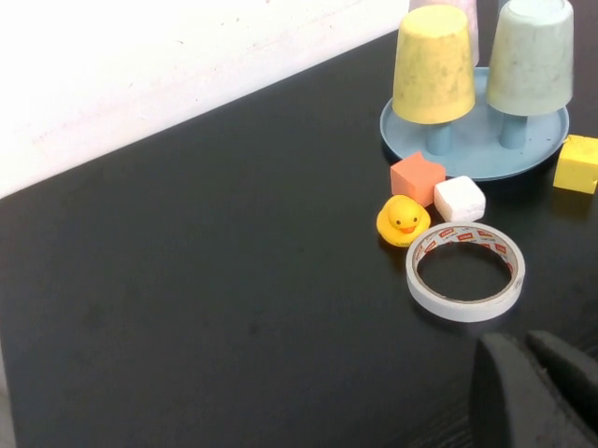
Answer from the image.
width (the white block @ [460, 200]): 4.3 cm.
distance from camera to the orange block @ [414, 175]: 52.3 cm.
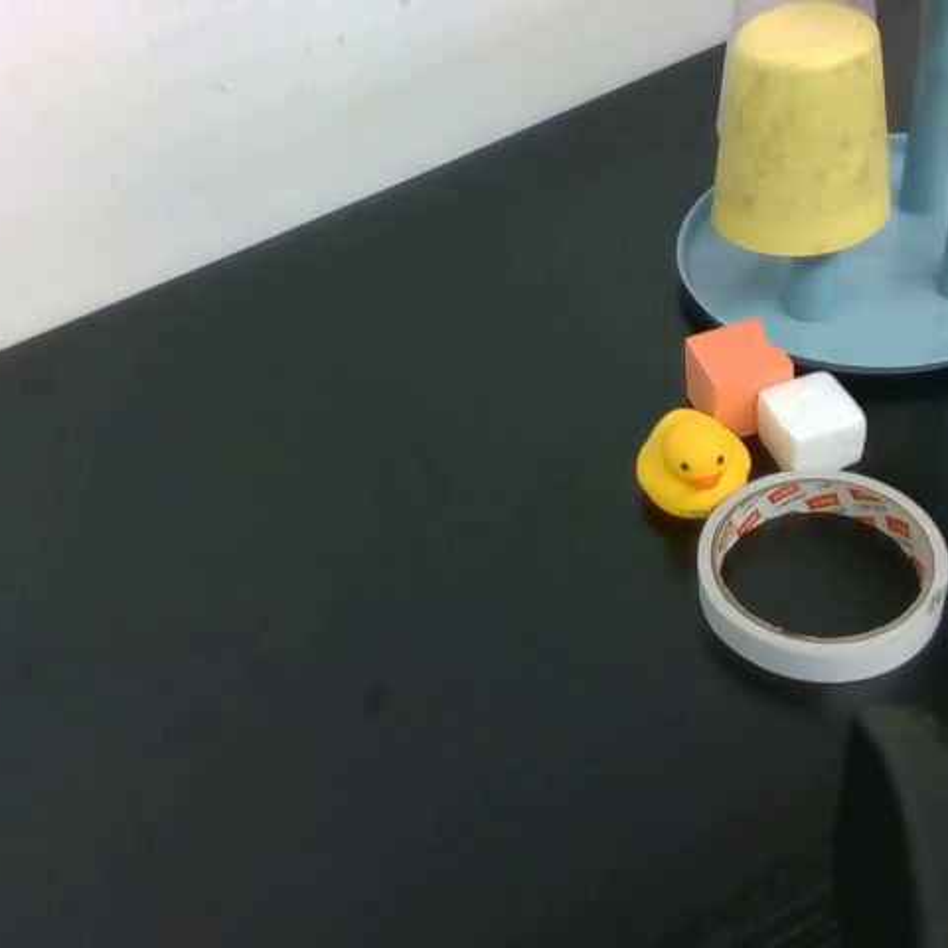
distance from camera to the orange block @ [735, 364]: 52.3 cm.
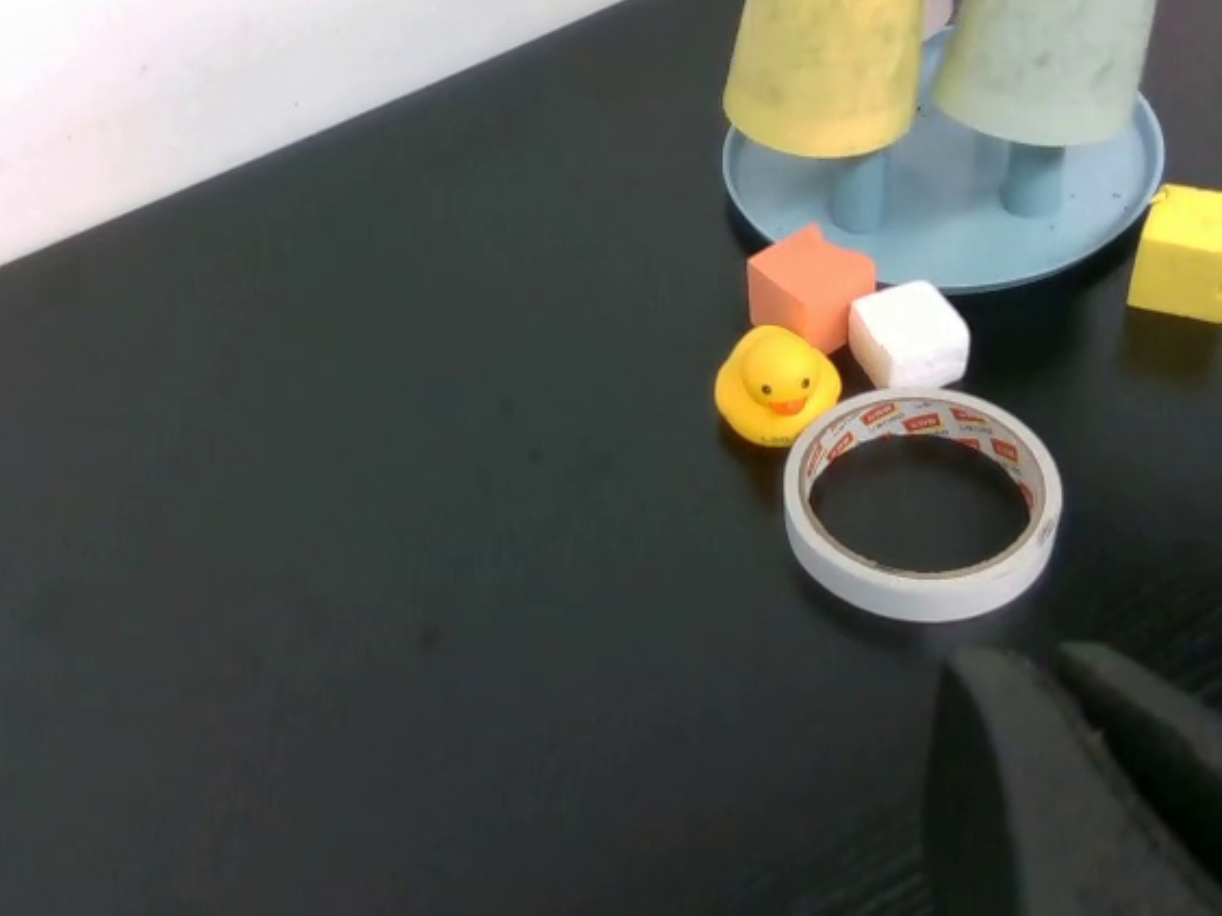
distance from camera to the orange block @ [804, 281]: 52.1 cm.
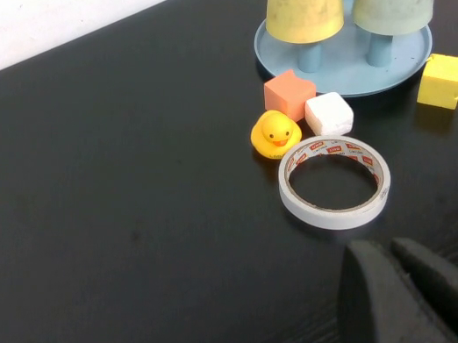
distance from camera to the orange block @ [287, 91]: 52.2 cm.
